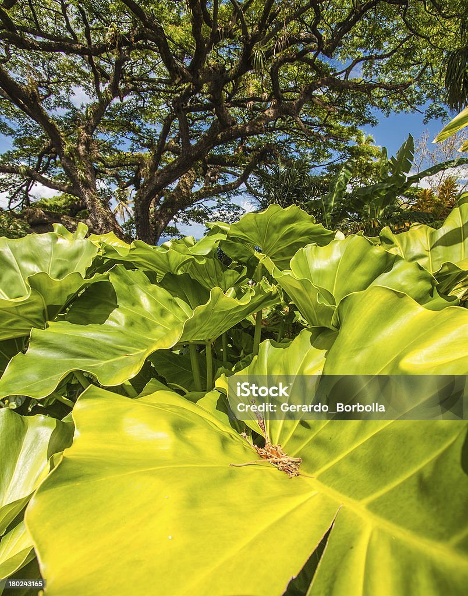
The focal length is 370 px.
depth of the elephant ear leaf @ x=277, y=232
157cm.
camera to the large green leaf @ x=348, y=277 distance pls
123cm.
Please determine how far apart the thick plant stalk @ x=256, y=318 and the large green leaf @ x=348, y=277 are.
42cm.
